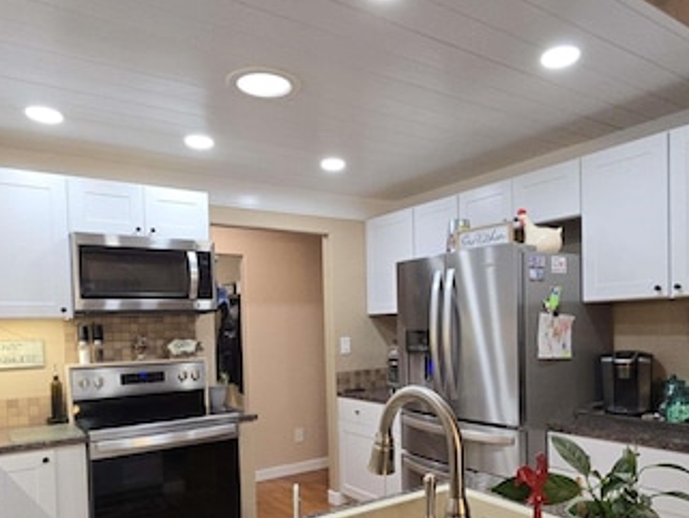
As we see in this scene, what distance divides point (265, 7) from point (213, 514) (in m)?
2.30

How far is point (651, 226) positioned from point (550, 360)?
0.75 m

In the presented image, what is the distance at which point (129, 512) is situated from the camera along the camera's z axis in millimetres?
2618

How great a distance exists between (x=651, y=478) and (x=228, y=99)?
2345mm

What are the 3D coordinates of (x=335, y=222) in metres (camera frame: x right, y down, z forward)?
(-0.05, -0.24, 4.39)

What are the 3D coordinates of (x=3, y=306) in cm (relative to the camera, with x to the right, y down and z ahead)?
(-162, 25, 287)

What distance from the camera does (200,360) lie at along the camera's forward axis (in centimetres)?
339

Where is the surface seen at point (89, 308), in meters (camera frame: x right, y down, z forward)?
(-1.26, 0.27, 2.94)

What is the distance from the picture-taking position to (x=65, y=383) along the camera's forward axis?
314cm

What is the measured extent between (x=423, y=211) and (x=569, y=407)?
1.64 metres

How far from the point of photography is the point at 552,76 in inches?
93.9

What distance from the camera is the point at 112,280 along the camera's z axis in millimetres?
3036

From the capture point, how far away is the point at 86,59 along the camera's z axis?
2.24m

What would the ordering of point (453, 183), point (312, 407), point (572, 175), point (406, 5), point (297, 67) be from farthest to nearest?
1. point (312, 407)
2. point (453, 183)
3. point (572, 175)
4. point (297, 67)
5. point (406, 5)

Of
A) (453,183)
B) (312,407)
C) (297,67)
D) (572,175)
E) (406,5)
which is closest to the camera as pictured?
(406,5)

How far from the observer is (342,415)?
4.11 metres

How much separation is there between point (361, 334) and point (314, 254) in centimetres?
129

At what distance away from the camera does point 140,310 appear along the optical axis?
307 centimetres

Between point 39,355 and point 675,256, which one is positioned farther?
point 39,355

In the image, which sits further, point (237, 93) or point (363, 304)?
point (363, 304)

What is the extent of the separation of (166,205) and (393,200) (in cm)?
188

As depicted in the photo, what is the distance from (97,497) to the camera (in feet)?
8.39

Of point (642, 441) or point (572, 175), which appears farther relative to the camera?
point (572, 175)
